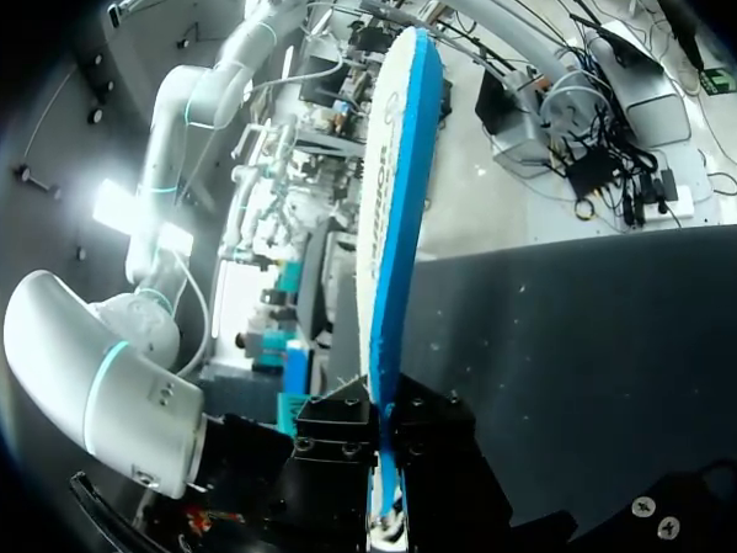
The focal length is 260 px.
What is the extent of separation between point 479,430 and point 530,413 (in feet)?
0.213

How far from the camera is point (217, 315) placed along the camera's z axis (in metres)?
4.109

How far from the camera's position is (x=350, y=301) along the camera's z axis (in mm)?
708

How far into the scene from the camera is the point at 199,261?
3985 mm

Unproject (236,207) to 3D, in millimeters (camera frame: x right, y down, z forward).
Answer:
(-757, -395, 1321)

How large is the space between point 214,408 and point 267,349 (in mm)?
671

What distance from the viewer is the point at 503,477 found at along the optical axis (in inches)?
6.10

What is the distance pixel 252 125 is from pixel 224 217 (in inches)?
113.07

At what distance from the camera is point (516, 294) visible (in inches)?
8.08

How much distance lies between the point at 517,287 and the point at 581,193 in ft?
2.614

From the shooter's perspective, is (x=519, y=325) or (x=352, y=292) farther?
(x=352, y=292)

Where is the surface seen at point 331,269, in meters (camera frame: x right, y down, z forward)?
(-0.199, -0.040, 1.401)

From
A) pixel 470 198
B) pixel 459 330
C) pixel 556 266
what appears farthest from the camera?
pixel 470 198

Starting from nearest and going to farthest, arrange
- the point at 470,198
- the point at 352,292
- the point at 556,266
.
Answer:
the point at 556,266 < the point at 352,292 < the point at 470,198

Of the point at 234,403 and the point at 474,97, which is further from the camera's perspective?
the point at 234,403

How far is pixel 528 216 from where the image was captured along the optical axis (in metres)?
0.904

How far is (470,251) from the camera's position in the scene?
1.277 metres

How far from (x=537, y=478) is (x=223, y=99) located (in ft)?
2.273

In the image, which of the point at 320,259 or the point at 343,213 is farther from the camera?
the point at 343,213

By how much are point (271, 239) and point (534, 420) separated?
355.2 centimetres

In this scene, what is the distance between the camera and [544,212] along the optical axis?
825 millimetres

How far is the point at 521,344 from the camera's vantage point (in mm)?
188

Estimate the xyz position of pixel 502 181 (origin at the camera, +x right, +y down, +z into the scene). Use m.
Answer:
(0.660, -0.477, 1.111)
